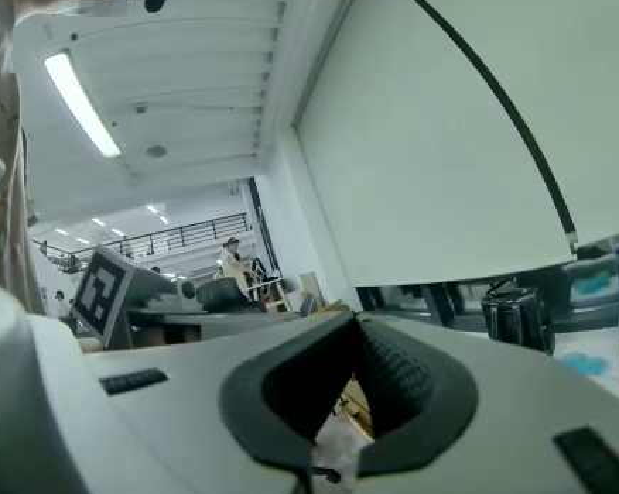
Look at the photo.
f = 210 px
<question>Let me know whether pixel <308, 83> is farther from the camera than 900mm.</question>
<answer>Yes.</answer>
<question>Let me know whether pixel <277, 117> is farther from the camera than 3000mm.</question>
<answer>No.</answer>
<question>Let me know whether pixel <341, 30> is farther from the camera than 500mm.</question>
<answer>Yes.</answer>
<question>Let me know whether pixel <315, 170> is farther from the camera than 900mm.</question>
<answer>Yes.</answer>
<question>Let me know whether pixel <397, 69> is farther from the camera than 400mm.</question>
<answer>Yes.</answer>
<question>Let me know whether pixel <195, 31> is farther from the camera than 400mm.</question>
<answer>Yes.</answer>
